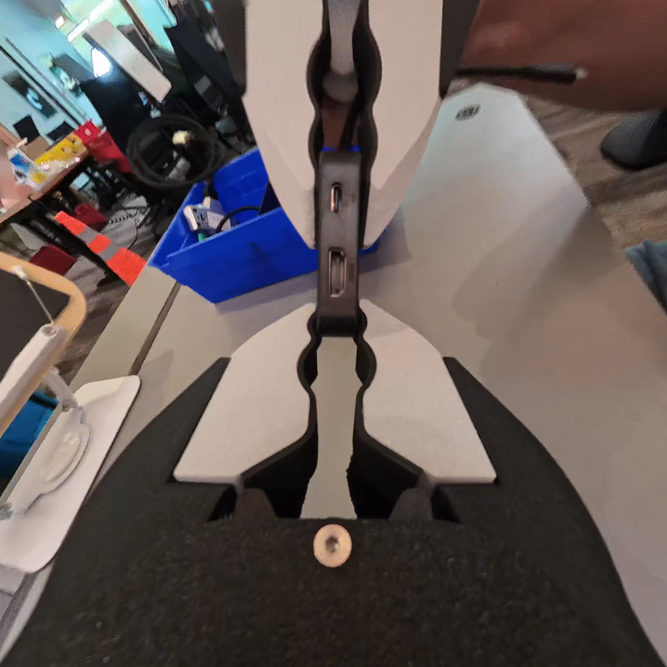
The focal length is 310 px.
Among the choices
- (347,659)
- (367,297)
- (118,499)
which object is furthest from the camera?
(367,297)

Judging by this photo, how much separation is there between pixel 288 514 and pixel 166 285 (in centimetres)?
50.3

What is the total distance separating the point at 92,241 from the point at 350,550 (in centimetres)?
213.3

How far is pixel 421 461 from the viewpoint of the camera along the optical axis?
0.066 meters

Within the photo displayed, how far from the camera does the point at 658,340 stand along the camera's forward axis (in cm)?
20.1

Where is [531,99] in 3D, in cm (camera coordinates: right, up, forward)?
(103.0, 121.3, 157.8)

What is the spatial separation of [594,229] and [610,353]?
0.123m

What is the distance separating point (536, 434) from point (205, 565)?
0.221m

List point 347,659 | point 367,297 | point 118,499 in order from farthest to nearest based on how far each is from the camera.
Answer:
point 367,297, point 118,499, point 347,659

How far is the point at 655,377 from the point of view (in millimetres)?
192

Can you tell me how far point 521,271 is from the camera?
0.901 ft

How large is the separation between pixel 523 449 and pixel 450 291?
249mm

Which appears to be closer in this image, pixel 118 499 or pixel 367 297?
pixel 118 499

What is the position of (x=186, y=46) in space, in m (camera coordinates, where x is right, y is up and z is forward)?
(-0.791, 1.559, 1.678)

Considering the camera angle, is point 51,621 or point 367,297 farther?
point 367,297

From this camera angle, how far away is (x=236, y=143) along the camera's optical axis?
11.359ft

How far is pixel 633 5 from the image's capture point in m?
0.207

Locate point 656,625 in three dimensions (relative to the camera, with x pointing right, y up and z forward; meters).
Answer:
(0.149, -0.134, 0.143)

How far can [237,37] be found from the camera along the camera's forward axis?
104mm

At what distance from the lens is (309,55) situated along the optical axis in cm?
10.4

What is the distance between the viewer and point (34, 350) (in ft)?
1.051

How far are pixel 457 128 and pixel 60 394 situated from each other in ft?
2.216
